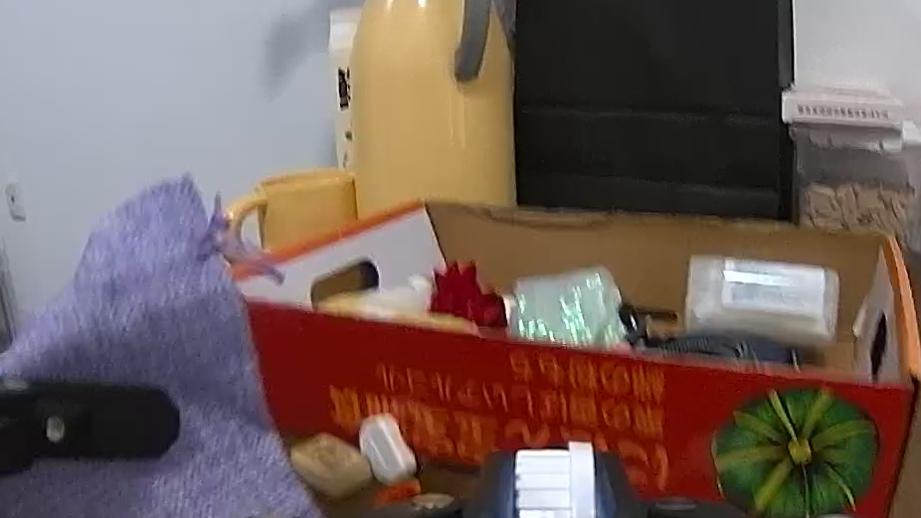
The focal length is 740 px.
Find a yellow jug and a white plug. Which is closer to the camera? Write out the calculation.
Yellow jug: at (432, 93), depth ≈ 56.5 cm
White plug: at (389, 446), depth ≈ 29.8 cm
Depths: 29.8 < 56.5
Closer: white plug
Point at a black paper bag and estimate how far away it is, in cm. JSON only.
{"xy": [650, 54], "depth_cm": 62.8}
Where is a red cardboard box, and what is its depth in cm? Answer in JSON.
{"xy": [650, 414], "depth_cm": 26.2}
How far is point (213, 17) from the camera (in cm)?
96.8
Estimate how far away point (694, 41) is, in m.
0.605
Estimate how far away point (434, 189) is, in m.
0.586
